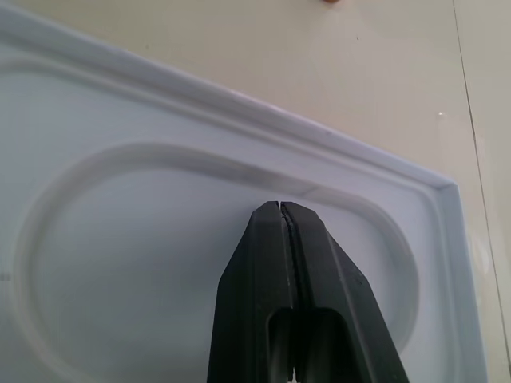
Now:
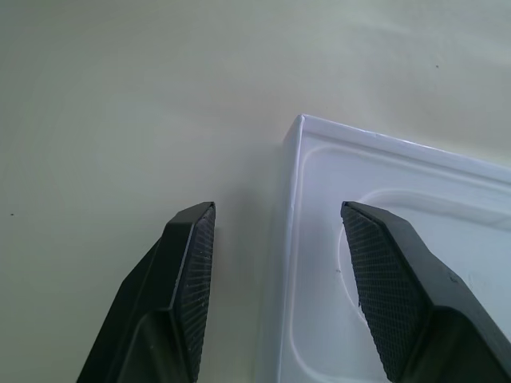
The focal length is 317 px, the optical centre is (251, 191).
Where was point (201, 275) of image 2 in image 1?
on the gripper
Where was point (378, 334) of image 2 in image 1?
on the gripper
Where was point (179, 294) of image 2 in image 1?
on the gripper
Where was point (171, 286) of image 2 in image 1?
on the gripper
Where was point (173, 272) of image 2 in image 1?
on the gripper
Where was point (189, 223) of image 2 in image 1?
on the gripper
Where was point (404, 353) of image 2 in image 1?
on the gripper
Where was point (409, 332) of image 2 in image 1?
on the gripper
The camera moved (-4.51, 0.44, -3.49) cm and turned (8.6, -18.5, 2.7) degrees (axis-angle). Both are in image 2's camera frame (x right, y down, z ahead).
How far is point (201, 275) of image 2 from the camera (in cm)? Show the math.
Match in image 1: it moves with the camera, so can't triangulate
Estimated depth ≈ 7.6 cm
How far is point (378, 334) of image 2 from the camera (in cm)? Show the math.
Match in image 1: it moves with the camera, so can't triangulate
Estimated depth ≈ 7.5 cm
